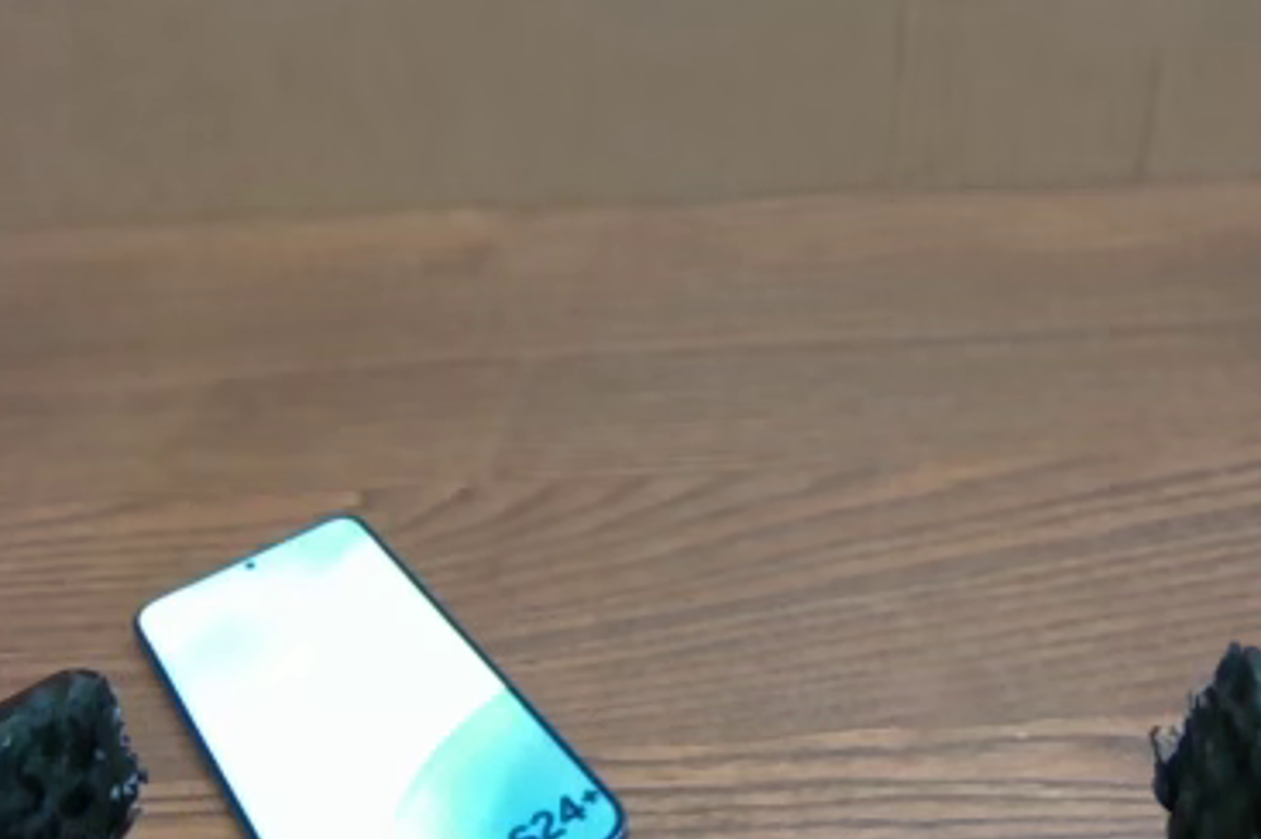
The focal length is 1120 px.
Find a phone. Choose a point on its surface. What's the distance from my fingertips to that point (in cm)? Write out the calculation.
Where the fingertips would meet: at (662, 733), depth ≈ 9.5 cm
Phone: at (431, 816), depth ≈ 27.2 cm
Forward = object depth − fingertip depth = 27.2 − 9.5 = 17.7 cm
Right of the fingertips ≈ -5.8 cm
Down from the fingertips ≈ 8.3 cm
Total distance = √(forward² + right² + down²) = √(17.7² + (-5.8)² + 8.3²) = 20.4 cm
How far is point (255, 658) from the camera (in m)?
0.318
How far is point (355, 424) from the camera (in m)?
0.436
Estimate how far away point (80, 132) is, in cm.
59.0
